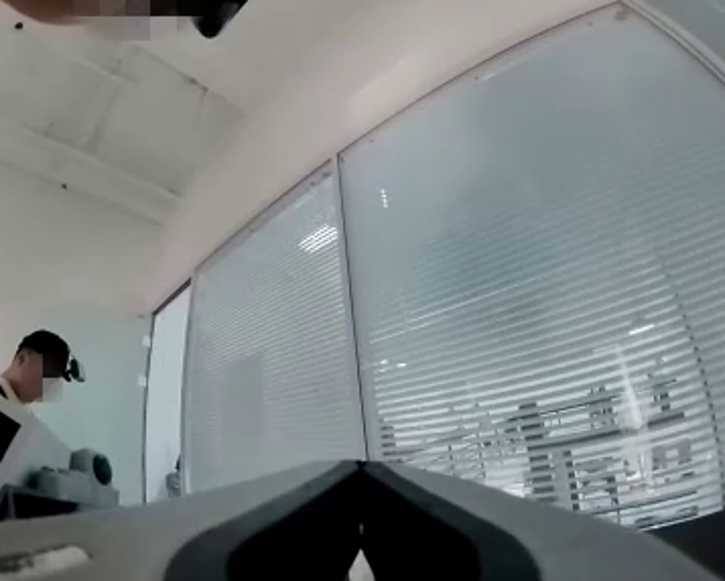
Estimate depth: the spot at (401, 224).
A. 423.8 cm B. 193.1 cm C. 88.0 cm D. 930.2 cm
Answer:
C.
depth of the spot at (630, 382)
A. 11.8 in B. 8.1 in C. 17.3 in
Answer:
C.
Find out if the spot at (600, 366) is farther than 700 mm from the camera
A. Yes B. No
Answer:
B.
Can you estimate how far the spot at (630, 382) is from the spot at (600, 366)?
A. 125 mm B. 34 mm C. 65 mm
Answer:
C.
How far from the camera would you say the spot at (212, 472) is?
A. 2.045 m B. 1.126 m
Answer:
B.
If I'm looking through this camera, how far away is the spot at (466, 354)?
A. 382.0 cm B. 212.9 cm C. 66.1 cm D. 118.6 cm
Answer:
C.
